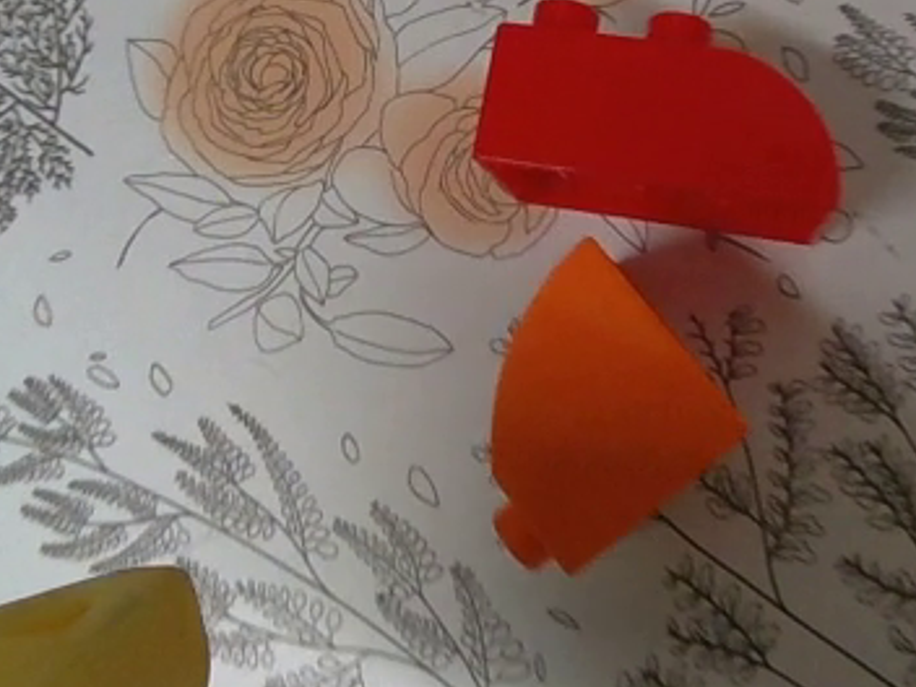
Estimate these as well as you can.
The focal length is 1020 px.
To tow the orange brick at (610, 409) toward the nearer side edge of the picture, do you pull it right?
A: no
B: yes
B
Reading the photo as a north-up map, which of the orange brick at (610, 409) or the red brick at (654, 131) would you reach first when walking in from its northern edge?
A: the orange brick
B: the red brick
B
